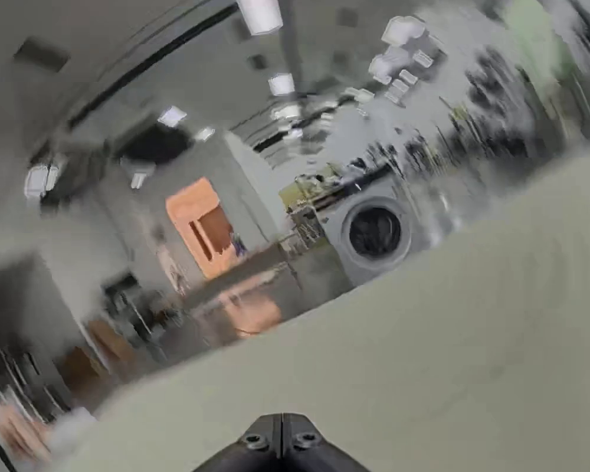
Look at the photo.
the spot at pixel x=437, y=30 further from lens than the spot at pixel x=395, y=79
Answer yes or no.
no

In terms of distance to the camera, which is greater: the spot at pixel x=363, y=423 or the spot at pixel x=76, y=304? Tell me briefly.
That would be the spot at pixel x=76, y=304.

Work out whether the spot at pixel x=156, y=314 or the spot at pixel x=294, y=72 is the more distant one. Tell me briefly.
The spot at pixel x=294, y=72, it's more distant.

Checking: how far is the spot at pixel x=216, y=95 from my camera right now? Tell me briefly.
Roughly 7.88 m.

What's the spatial distance between the spot at pixel x=156, y=314 and the spot at pixel x=395, y=79? Tell me briefly.
7.80 m

What distance separates the spot at pixel x=437, y=30 from the spot at pixel x=76, y=304? Tell me briefly.
8.84 m

